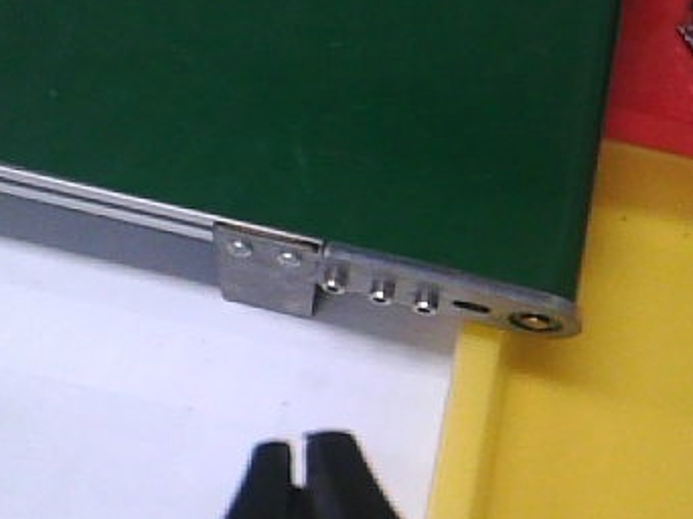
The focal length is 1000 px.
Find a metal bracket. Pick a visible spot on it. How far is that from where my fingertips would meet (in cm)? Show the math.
Where the fingertips would meet: at (320, 518), depth ≈ 11.7 cm
Metal bracket: at (268, 268), depth ≈ 31.4 cm
Ahead = object depth - fingertip depth = 31.4 - 11.7 = 19.7 cm
Right of the fingertips ≈ -1.1 cm
Down from the fingertips ≈ -2.4 cm
Straight-line distance = sqrt(ahead^2 + right^2 + down^2) = sqrt(19.7^2 + (-1.1)^2 + (-2.4)^2) = 19.9 cm
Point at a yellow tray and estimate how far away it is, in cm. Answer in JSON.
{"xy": [691, 499], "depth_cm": 33.5}
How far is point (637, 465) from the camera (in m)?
0.339
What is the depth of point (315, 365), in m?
0.352
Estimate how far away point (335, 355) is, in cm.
35.3
